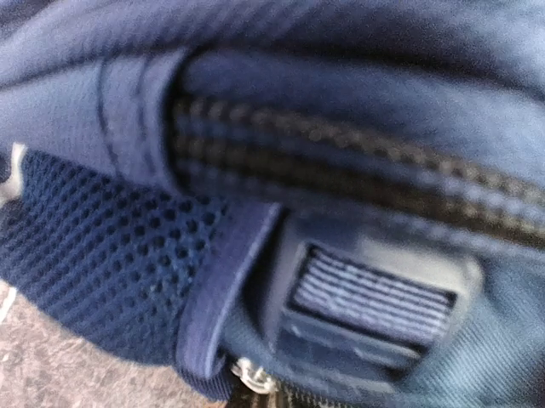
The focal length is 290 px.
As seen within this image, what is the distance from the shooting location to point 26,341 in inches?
4.13

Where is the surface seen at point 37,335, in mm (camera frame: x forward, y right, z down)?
(106, -115, 66)

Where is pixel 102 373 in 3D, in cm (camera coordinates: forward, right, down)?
(10.2, -7.3, 7.6)

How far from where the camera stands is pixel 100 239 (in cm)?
6.1

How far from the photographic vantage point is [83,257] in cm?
6.1

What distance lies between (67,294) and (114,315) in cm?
1.5

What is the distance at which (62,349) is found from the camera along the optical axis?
0.105 metres

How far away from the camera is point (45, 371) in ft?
0.330

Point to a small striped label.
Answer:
(370, 297)

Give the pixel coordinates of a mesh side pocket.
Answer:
(94, 263)

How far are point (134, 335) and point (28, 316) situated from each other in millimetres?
107

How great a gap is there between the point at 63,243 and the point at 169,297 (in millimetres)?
33

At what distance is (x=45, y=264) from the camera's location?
0.203ft

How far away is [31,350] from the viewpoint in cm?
10.3

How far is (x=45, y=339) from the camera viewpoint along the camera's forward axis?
0.106 metres
